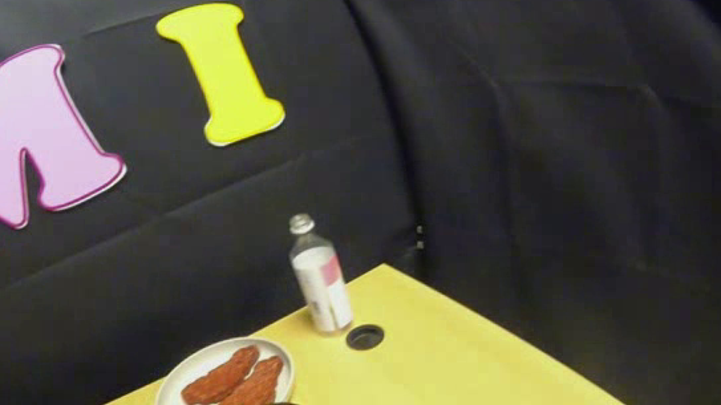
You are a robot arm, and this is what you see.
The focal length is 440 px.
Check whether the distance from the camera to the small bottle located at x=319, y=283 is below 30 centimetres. No
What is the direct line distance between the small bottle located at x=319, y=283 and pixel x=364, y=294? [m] 0.153
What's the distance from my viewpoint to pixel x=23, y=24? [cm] 48.3
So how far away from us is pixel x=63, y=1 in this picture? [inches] 20.7
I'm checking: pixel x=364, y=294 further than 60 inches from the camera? No
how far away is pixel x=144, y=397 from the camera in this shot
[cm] 51.5
